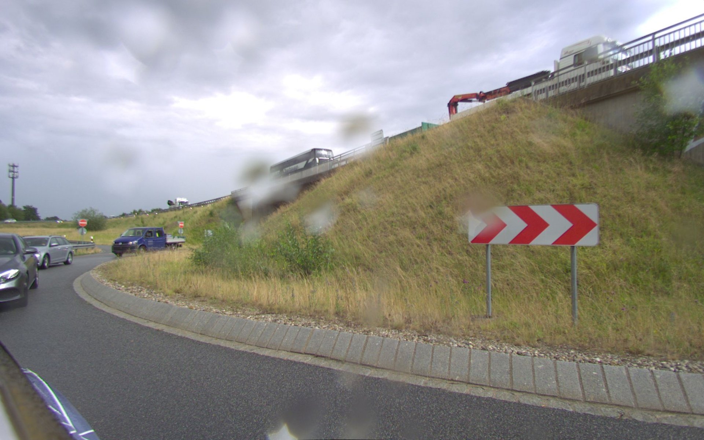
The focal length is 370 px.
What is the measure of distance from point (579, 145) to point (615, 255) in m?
5.17

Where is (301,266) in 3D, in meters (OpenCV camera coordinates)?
(-1.17, 1.20, 9.46)

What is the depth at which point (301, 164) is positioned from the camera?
42449 millimetres

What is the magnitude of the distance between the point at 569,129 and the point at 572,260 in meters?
6.33

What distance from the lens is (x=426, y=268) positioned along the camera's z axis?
7810 millimetres

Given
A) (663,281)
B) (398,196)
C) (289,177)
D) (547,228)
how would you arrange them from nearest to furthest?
(547,228)
(663,281)
(398,196)
(289,177)

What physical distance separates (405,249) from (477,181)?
3380 mm

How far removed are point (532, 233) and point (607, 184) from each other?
5.67 m

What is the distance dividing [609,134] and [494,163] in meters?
3.60

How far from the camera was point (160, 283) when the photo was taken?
28.3 ft

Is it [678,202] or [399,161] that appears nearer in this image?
[678,202]

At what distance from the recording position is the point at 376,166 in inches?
705

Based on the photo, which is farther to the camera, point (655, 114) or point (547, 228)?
point (655, 114)

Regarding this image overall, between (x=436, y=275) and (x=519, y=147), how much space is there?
230 inches

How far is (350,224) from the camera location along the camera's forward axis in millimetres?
12752

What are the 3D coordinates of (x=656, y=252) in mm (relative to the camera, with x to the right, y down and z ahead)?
(5671, 597, 6695)

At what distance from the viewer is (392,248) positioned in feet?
30.4

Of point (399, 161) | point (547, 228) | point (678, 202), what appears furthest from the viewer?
point (399, 161)

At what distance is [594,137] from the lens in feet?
35.8

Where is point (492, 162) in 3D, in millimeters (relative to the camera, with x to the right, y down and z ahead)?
(4414, -1664, 11094)

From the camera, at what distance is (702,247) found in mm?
6719

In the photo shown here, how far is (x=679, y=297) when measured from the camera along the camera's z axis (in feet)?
18.6

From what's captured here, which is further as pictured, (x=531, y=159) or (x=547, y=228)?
(x=531, y=159)
